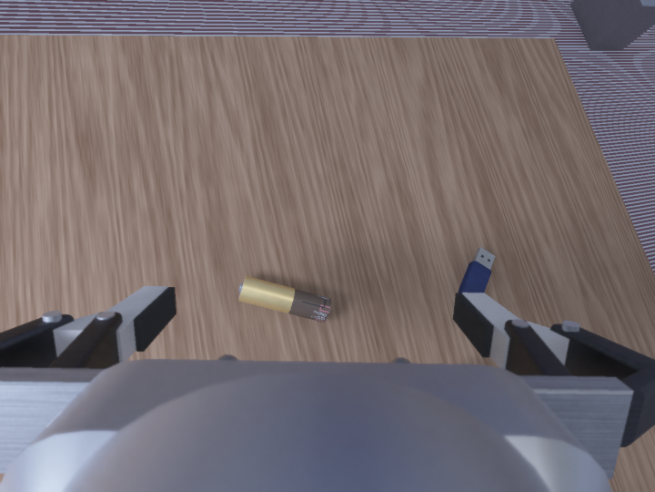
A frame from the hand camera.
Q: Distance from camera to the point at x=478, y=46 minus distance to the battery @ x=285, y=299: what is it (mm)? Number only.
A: 114
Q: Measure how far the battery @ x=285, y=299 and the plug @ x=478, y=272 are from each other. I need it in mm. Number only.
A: 129
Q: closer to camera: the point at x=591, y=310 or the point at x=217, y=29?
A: point at x=591, y=310
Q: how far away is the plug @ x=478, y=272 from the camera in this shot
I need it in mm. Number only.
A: 259
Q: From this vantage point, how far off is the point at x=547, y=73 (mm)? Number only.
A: 342
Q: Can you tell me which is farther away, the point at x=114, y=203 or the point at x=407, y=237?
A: point at x=407, y=237
